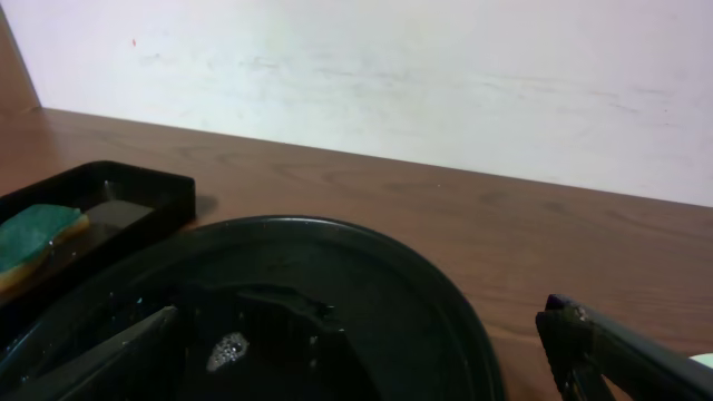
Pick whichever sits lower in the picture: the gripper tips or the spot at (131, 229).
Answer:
the gripper tips
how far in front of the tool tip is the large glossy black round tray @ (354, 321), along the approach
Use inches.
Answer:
6.7in
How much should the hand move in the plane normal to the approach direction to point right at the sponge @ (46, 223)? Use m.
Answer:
left 0.335m, down 0.114m
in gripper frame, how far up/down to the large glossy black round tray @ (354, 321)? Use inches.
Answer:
down 6.1in
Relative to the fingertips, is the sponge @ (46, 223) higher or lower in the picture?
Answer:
higher
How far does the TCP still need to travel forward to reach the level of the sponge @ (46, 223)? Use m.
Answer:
0.268m
